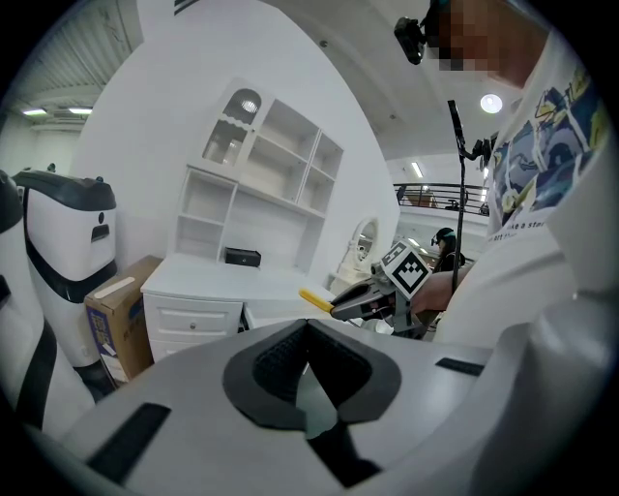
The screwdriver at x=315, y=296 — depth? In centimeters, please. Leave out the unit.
26.8

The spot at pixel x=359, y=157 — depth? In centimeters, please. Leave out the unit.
140.9

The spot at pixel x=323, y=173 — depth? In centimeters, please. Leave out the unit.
98.7

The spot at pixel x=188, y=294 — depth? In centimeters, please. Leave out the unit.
40.6

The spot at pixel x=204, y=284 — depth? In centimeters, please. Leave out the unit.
51.6

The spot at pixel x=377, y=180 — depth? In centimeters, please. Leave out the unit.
169.2

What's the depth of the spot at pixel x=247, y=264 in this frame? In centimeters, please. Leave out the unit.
92.2

